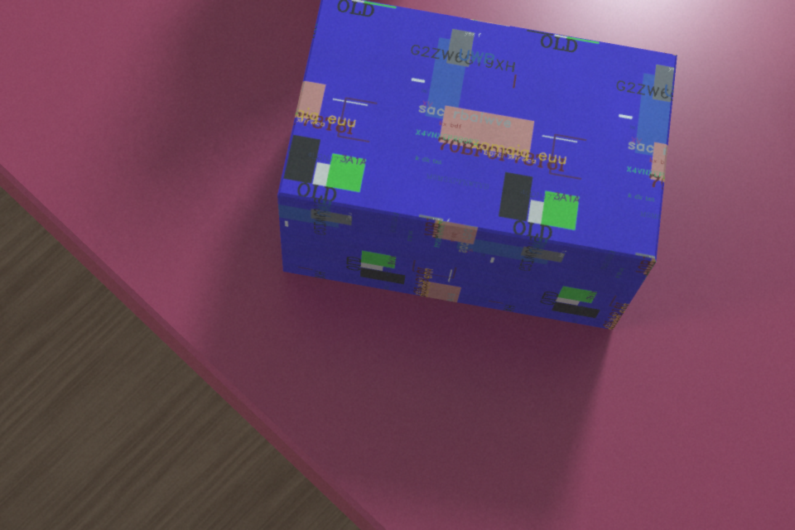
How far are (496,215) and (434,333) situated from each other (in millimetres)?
72

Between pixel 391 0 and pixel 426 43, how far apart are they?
92 mm

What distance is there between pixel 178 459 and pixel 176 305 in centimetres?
89.7

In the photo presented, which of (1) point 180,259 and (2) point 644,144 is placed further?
(1) point 180,259

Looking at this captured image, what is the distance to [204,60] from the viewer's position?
511 millimetres

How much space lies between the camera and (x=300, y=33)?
51.8cm

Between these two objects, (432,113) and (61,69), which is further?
(61,69)

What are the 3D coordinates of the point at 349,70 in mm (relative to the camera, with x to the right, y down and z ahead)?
(-16, -64, 435)

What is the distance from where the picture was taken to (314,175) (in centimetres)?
42.0

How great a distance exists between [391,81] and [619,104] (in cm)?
7.6

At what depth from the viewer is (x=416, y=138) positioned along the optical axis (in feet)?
1.401

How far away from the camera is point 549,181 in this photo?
0.424m

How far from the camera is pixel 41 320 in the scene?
1.386 meters

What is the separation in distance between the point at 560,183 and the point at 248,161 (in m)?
0.131

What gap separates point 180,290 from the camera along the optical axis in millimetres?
476

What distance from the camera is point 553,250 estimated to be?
422mm

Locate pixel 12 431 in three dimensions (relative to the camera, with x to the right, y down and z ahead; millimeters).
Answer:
(-391, 169, 1342)

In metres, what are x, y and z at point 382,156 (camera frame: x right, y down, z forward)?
(-0.005, -0.035, 0.424)

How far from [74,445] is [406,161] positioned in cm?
99.7

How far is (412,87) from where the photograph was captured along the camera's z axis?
1.424 ft

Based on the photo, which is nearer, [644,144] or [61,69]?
[644,144]
